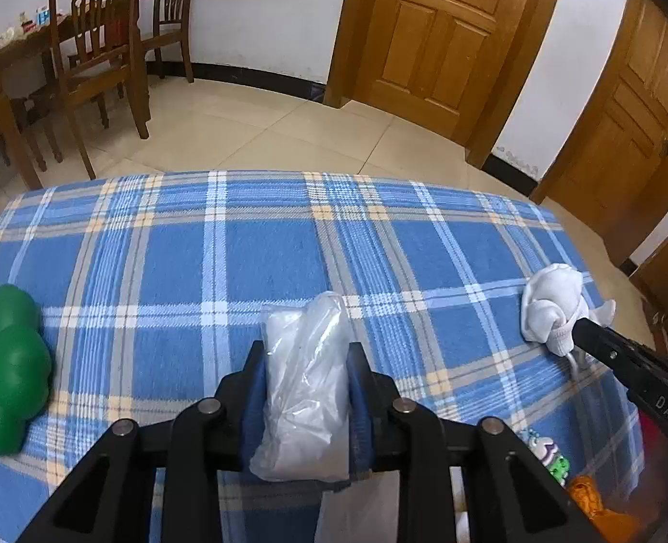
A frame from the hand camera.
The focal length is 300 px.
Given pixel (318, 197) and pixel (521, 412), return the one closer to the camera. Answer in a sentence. In the depth comparison of pixel (318, 197) and pixel (521, 412), the closer one is pixel (521, 412).
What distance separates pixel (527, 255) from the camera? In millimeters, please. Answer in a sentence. The image puts pixel (527, 255) at a depth of 210 mm.
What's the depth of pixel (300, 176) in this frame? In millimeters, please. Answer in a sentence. The image puts pixel (300, 176) at a depth of 203 mm.
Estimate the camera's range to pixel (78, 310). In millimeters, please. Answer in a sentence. Measured from the camera, pixel (78, 310) is 114 mm away.
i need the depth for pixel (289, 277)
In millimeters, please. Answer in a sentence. From the lens, pixel (289, 277) is about 154 mm away.
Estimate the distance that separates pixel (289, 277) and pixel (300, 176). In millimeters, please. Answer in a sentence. As the crow flies, pixel (289, 277) to pixel (300, 176) is 87 mm.
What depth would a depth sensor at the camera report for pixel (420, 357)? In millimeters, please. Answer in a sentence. From the lens, pixel (420, 357) is about 141 mm away.
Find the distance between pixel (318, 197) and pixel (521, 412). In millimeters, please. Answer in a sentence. The straight-line distance between pixel (318, 197) and pixel (521, 412) is 186 mm.
